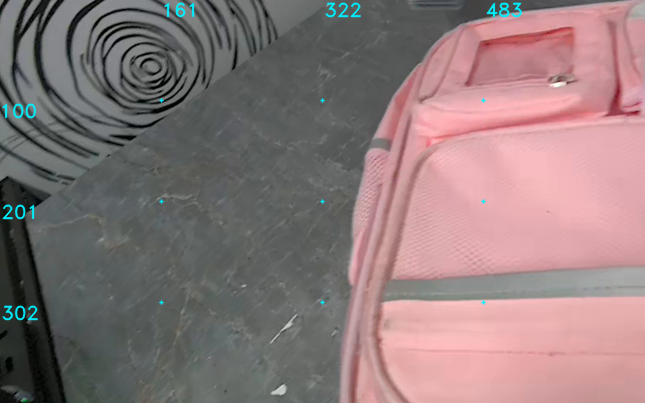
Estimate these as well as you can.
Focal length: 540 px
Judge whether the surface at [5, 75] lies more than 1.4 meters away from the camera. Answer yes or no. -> no
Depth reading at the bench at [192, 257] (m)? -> 0.508
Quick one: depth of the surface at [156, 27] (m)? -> 0.684
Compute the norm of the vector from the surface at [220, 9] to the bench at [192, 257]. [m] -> 0.319
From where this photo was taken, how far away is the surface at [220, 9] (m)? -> 0.698
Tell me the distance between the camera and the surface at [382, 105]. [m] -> 0.516
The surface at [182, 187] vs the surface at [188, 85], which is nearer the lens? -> surface at [182, 187]
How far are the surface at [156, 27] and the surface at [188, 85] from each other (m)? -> 0.071
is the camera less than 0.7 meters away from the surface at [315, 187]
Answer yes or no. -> yes
